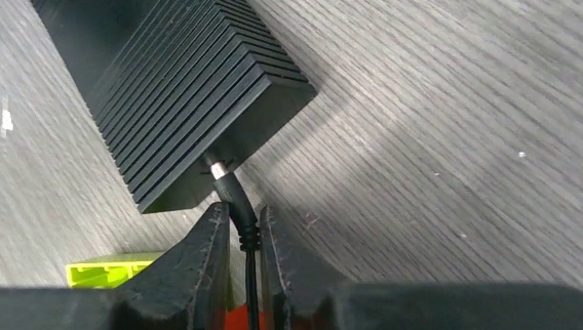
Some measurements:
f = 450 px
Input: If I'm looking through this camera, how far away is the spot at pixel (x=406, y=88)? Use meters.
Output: Around 0.130 m
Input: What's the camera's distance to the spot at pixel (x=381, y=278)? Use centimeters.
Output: Around 13.5 cm
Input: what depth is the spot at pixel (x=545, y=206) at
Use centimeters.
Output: Around 11.5 cm
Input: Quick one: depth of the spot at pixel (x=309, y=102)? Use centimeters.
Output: Around 14.3 cm
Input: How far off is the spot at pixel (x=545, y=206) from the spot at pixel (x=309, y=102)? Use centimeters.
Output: Around 7.0 cm
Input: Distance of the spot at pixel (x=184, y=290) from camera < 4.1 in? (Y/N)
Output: Y
